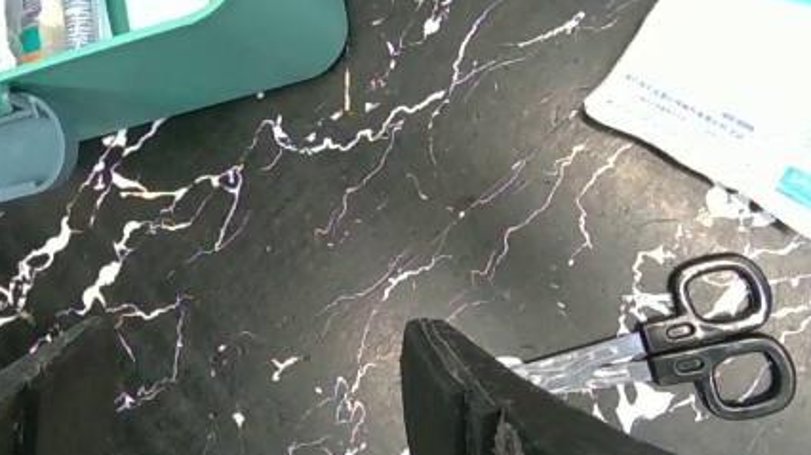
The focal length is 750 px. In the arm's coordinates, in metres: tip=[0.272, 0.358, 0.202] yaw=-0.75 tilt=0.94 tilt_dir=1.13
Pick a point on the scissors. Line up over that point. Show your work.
Scissors: pixel (680, 349)
Where the gripper would land: (429, 287)
Offset right in the image ≈ 0.098 m
Offset up in the image ≈ -0.021 m
Image right, in the arm's axes = (cos(yaw), sin(yaw)) = (cos(-0.75), sin(-0.75)) = (0.732, -0.682)
Image up, in the arm's axes = (-sin(yaw), cos(yaw)) = (0.682, 0.732)
Move = offset right × image right + offset up × image up = 0.098 × (0.732, -0.682) + (-0.021) × (0.682, 0.732) = (0.057, -0.082) m
Target = tip + move = (0.272, 0.358) + (0.057, -0.082) = (0.329, 0.276) m
Length of the move = √(0.057² + (-0.082)²) = 0.100 m
Already lined up (within 0.02 m)? 0.100 ≥ 0.02, so no
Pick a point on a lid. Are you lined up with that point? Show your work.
Lid: pixel (16, 155)
Where the gripper would land: (429, 287)
Offset right in the image ≈ -0.124 m
Offset up in the image ≈ 0.048 m
Image right, in the arm's axes = (cos(yaw), sin(yaw)) = (cos(-0.75), sin(-0.75)) = (0.732, -0.682)
Image up, in the arm's axes = (-sin(yaw), cos(yaw)) = (0.682, 0.732)
Move = offset right × image right + offset up × image up = -0.124 × (0.732, -0.682) + 0.048 × (0.682, 0.732) = (-0.058, 0.120) m
Target = tip + move = (0.272, 0.358) + (-0.058, 0.120) = (0.214, 0.478) m
Length of the move = √((-0.058)² + 0.120²) = 0.133 m
Lined up (within 0.02 m)? 0.133 ≥ 0.02, so no
